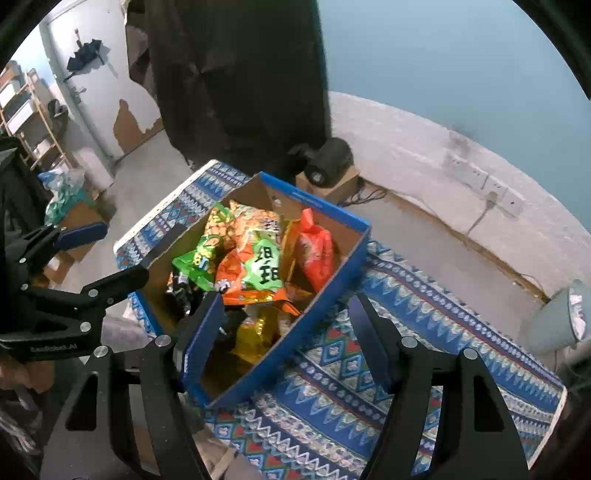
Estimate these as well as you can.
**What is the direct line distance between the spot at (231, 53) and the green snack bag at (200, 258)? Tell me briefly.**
Best guess: 53.5 cm.

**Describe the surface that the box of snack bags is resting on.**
The box is on a blue patterned rug or cloth with geometric designs, laid over a grey floor.

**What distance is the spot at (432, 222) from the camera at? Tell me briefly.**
Approximately 82.3 cm.

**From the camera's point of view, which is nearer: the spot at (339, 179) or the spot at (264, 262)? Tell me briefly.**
The spot at (264, 262), I think.

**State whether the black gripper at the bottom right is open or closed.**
The gripper is open, with its fingers spread apart.

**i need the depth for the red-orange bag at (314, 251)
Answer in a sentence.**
The camera is 33.7 cm from the red-orange bag at (314, 251).

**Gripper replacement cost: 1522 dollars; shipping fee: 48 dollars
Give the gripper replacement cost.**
1522 dollars

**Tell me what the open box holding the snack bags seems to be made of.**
The box seems to be made of cardboard.

